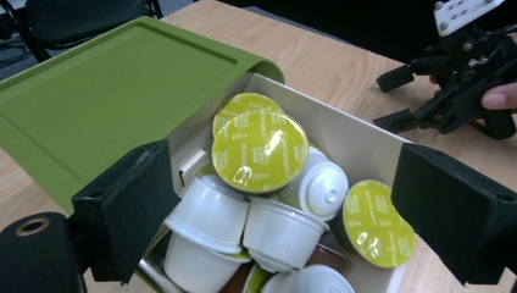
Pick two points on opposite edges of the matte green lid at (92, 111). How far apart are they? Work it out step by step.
Actual span ≈ 13.8 cm
Endpoints: (15, 159), (210, 39)
Span in the image = √((210 − 15)² + (159 − 39)²) = 229 px
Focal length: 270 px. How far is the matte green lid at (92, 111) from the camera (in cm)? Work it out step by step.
Distance = focal length × actual span / span in the image = 270 × 13.8 / 229 = 16.3 cm
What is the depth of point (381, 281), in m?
0.160
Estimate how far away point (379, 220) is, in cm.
16.3
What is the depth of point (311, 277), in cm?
13.6
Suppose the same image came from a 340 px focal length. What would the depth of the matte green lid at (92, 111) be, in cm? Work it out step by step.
Distance = focal length × actual span / span in the image = 340 × 13.8 / 229 = 20.5 cm
